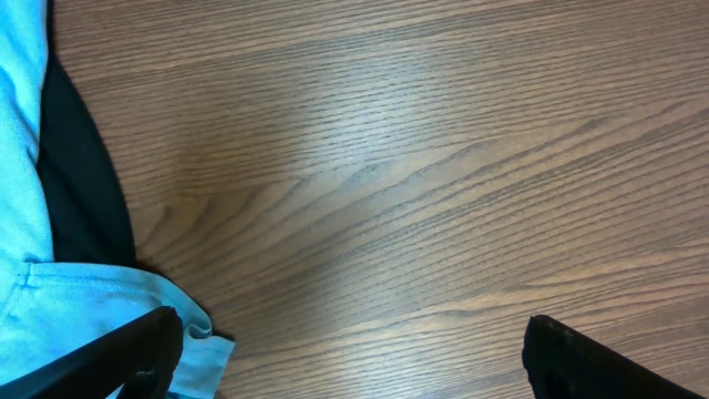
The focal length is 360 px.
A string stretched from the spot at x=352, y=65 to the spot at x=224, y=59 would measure 87 millimeters.
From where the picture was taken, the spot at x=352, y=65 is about 252 millimeters away.
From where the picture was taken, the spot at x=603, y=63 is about 275 millimeters away.
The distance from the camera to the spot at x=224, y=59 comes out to 241 millimeters.
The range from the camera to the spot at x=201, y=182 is 250 millimeters.
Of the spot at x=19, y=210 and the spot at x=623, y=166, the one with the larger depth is the spot at x=623, y=166.
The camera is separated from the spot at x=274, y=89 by 248 millimeters.
